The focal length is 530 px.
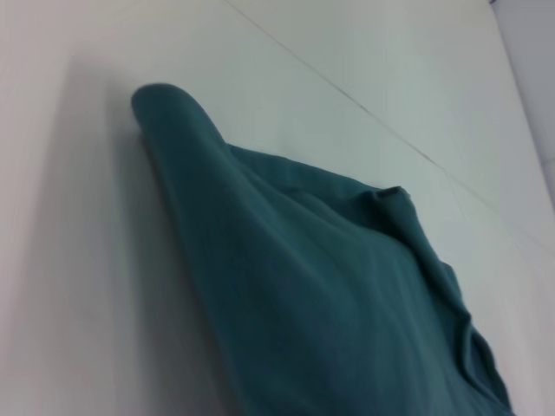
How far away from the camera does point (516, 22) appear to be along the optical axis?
105.6cm

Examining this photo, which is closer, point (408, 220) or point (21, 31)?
point (21, 31)

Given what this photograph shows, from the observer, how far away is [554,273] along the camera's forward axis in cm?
76.0

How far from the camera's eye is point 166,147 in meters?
0.248

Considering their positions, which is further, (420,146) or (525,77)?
(525,77)

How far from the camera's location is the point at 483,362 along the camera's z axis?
14.62 inches

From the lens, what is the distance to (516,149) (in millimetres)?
853

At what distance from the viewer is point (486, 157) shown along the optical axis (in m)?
0.708

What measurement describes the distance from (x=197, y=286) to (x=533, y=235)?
0.645m

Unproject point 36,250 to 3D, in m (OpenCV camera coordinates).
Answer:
(-0.090, 0.015, 0.204)

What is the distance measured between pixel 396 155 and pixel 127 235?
317 millimetres

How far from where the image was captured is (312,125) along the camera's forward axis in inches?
15.50

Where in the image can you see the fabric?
(321, 287)

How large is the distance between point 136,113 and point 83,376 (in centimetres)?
12.1

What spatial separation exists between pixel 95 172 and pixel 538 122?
0.944m

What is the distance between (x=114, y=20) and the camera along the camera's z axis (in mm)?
278

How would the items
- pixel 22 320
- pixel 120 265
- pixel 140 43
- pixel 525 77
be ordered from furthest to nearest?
1. pixel 525 77
2. pixel 140 43
3. pixel 120 265
4. pixel 22 320

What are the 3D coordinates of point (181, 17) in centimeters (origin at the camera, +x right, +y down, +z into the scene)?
(-5.4, -11.7, 32.1)
